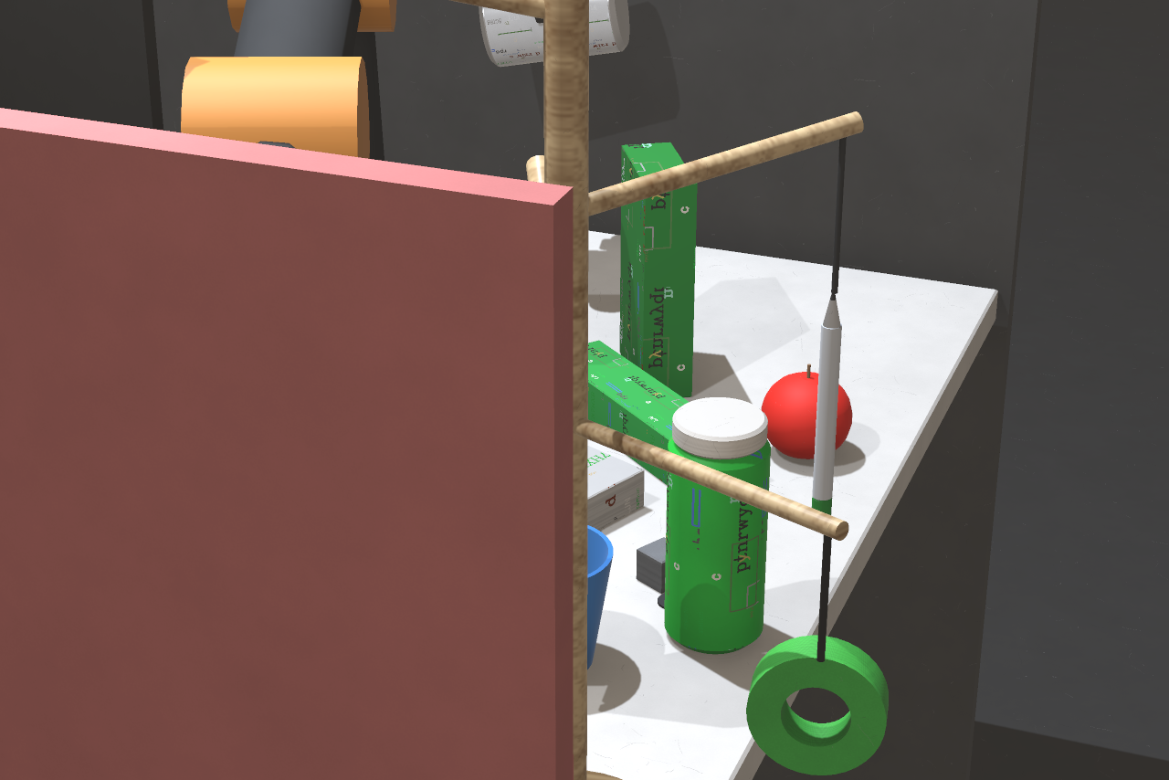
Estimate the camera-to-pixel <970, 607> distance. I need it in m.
2.03 m.
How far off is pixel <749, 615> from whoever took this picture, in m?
1.37 m.
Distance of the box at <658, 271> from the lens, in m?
1.65 m.
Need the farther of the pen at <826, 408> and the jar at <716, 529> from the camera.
The jar.
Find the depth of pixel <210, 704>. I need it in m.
0.98 m.
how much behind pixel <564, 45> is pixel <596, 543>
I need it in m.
0.36 m.
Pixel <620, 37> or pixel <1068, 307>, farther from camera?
Pixel <1068, 307>.
